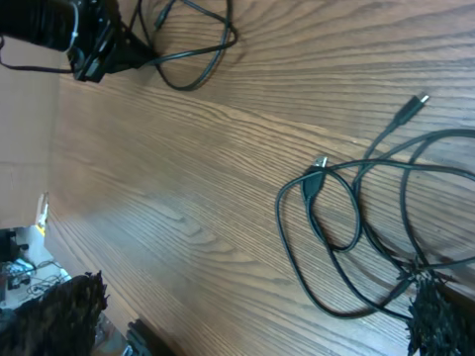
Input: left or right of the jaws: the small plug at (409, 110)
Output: right
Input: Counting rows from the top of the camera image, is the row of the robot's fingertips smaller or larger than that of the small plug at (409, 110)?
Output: larger
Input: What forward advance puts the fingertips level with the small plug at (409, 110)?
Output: 188 mm
